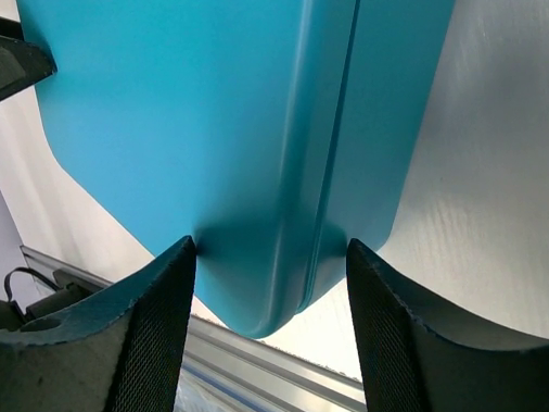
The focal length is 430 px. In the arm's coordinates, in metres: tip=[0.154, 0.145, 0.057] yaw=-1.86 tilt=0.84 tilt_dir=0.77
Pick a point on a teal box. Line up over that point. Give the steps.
Teal box: at (235, 98)
Where the gripper would land: (271, 244)
Error right in the image ≈ 0.004 m
Error up in the image ≈ 0.057 m
Image right, in the arm's axes = (cos(yaw), sin(yaw)) = (cos(-1.86), sin(-1.86)) = (-0.285, -0.958)
Image up, in the arm's axes = (-sin(yaw), cos(yaw)) = (0.958, -0.285)
Move = error right × image right + error up × image up = 0.004 × (-0.285, -0.958) + 0.057 × (0.958, -0.285) = (0.053, -0.020) m
Target = tip + move = (0.154, 0.145) + (0.053, -0.020) = (0.207, 0.125) m
Distance to move = √(0.053² + (-0.020)²) = 0.057 m
Lined up before moving (within 0.02 m)? 0.057 ≥ 0.02, so no
